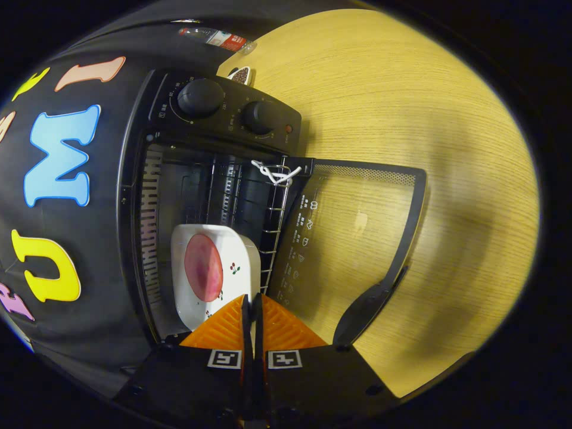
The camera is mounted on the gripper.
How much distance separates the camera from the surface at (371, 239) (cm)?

~17.7 centimeters

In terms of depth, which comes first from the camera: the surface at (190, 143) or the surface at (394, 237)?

The surface at (190, 143)

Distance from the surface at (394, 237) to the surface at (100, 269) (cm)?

~75.7 centimeters

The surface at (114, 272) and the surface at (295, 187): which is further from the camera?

The surface at (114, 272)

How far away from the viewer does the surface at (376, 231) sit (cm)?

~17.3 centimeters

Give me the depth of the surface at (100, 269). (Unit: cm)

~39.5 centimeters

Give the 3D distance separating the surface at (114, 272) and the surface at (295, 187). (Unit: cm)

~66.5 centimeters

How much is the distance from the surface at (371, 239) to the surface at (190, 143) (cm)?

~18.9 centimeters

